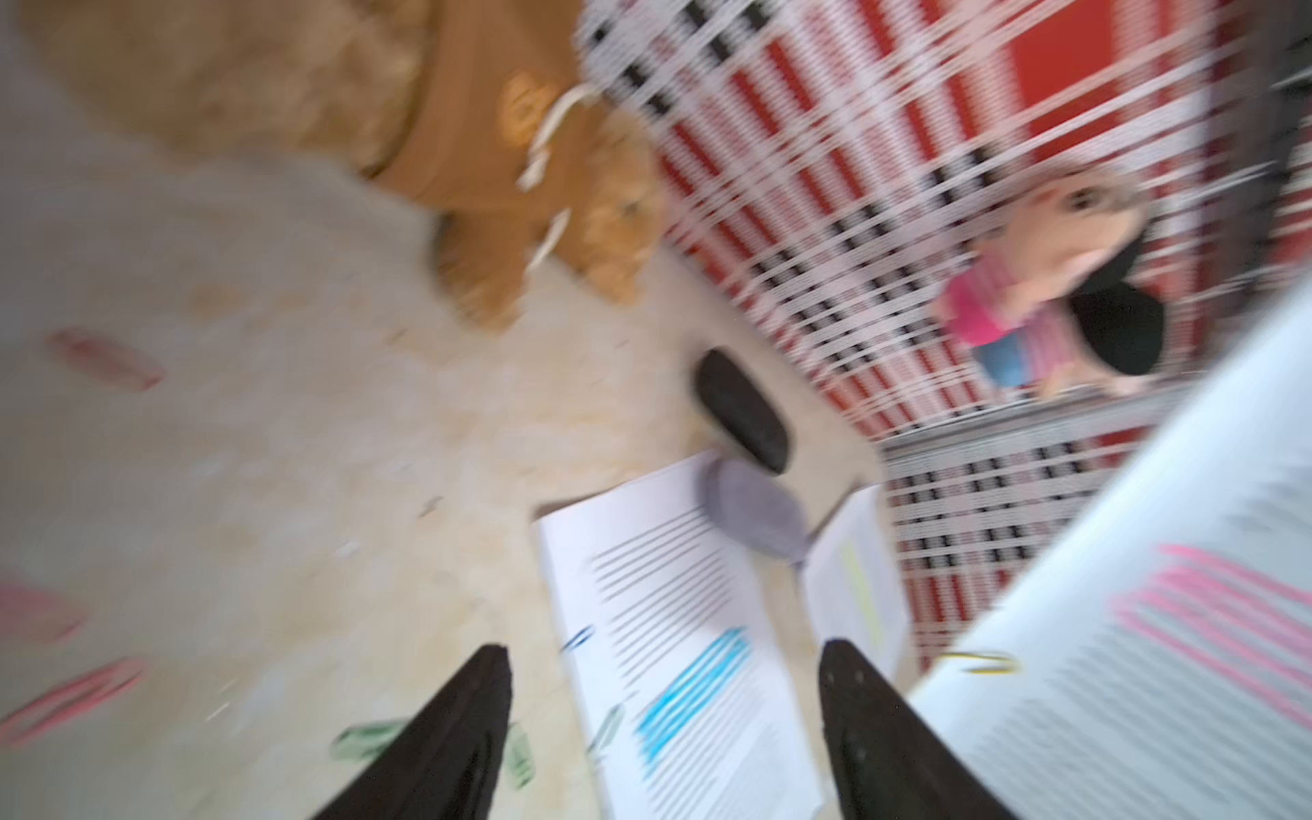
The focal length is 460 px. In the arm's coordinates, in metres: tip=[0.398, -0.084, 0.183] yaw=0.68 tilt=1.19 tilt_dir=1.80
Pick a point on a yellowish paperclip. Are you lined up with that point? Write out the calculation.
Yellowish paperclip: at (982, 662)
Where the gripper would land, going straight down: (362, 677)
Offset right in the image ≈ 0.253 m
Offset up in the image ≈ 0.008 m
Image right, in the arm's axes = (cos(yaw), sin(yaw)) = (cos(0.68), sin(0.68)) = (0.778, 0.629)
Image up, in the arm's axes = (-sin(yaw), cos(yaw)) = (-0.629, 0.778)
Move = offset right × image right + offset up × image up = 0.253 × (0.778, 0.629) + 0.008 × (-0.629, 0.778) = (0.192, 0.165) m
Target = tip + move = (0.398, -0.084) + (0.192, 0.165) = (0.590, 0.081) m
Length of the move = √(0.192² + 0.165²) = 0.253 m
Lined up (within 0.02 m)? 0.253 ≥ 0.02, so no
